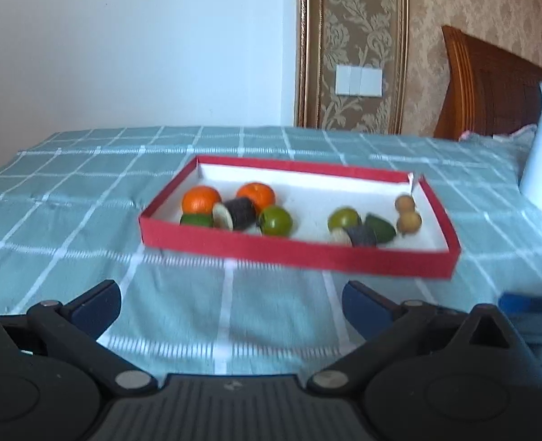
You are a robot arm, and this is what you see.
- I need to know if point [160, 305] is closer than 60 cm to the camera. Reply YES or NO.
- YES
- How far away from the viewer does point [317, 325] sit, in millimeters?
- 246 mm
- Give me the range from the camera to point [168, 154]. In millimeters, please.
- 551 mm
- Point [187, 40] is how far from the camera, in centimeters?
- 80.5 cm
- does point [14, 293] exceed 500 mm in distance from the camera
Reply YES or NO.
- NO
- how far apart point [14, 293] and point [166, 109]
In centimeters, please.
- 75.7 cm
